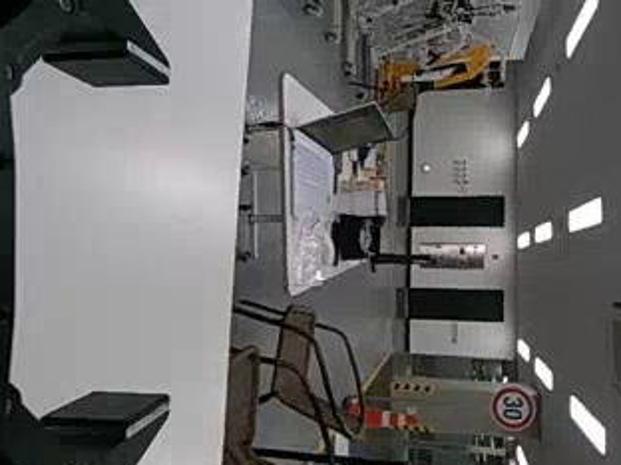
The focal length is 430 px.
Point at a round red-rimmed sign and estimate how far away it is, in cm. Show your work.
Position in the image: (514, 406)
Endpoints: (492, 408), (536, 408)
Apparent size = 536 - 492 = 44 px
Actual size ~ 44.4 cm
Distance = focal length * actual size / apparent size = 430 * 44.4 / 44 = 433.9 cm
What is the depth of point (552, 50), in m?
6.90
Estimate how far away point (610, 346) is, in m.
4.17
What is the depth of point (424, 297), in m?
10.15
